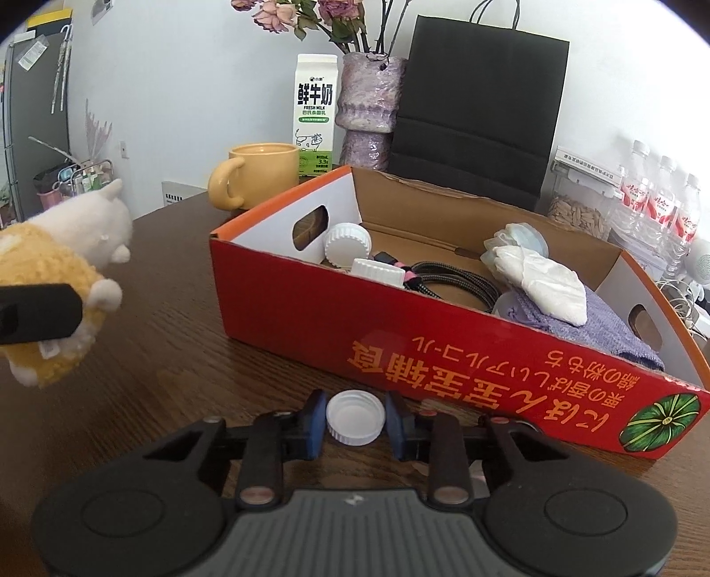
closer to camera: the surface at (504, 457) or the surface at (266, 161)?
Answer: The surface at (504, 457).
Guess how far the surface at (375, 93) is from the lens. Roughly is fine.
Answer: 45 cm.
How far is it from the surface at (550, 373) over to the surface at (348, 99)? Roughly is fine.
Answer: 53 cm.
